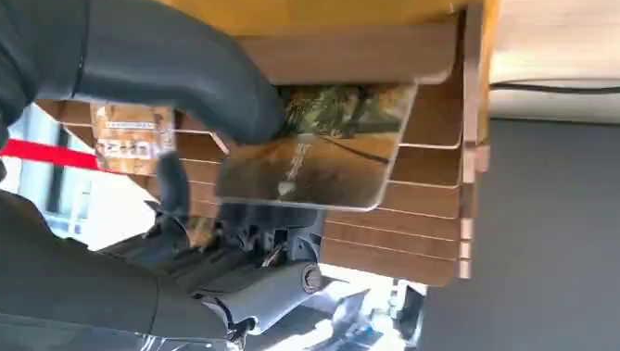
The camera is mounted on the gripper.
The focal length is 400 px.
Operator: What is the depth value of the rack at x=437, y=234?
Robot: 0.192 m
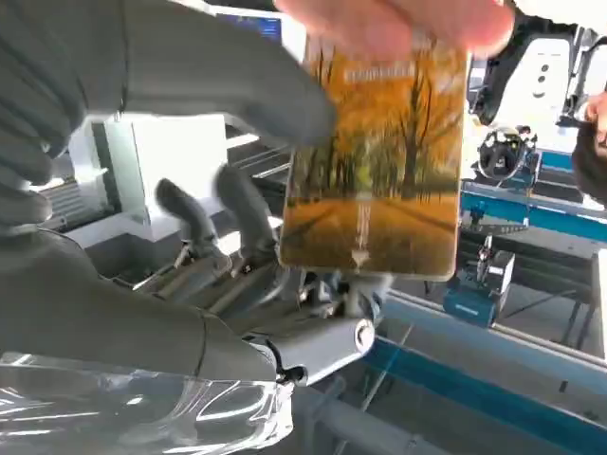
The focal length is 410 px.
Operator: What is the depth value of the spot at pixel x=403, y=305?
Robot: 2.449 m
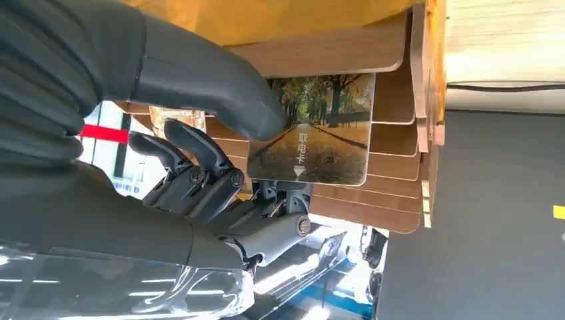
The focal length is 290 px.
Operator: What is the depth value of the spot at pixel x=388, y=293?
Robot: 0.295 m
